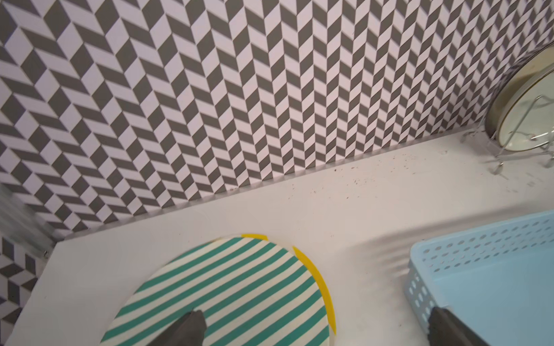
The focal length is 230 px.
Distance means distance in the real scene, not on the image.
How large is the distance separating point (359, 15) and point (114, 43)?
1.167 feet

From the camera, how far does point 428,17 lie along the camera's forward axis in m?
0.40

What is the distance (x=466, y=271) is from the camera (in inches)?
11.22

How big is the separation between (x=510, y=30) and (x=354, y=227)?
1.710 ft

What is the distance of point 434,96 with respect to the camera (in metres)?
0.50

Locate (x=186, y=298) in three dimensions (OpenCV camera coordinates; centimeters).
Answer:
(-12.4, 16.5, 31.9)

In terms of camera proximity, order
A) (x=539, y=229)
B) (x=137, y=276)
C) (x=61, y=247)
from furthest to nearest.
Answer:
1. (x=61, y=247)
2. (x=137, y=276)
3. (x=539, y=229)

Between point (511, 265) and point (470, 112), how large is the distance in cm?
42.1

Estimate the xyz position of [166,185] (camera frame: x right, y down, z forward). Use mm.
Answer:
(-204, 23, 442)

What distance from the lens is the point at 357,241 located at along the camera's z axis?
0.35 metres

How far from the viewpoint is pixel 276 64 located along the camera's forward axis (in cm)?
38.2

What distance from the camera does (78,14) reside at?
29.7 centimetres

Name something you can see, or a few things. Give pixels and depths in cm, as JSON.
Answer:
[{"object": "green-striped plate", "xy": [236, 287], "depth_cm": 31.9}, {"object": "light blue basket", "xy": [482, 252], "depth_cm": 26.8}]

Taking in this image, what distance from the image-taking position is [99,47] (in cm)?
31.6

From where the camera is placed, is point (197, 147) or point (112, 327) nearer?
point (112, 327)

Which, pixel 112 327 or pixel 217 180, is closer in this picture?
pixel 112 327

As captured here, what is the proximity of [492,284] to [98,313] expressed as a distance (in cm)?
53.8

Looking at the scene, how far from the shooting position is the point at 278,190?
0.47 metres
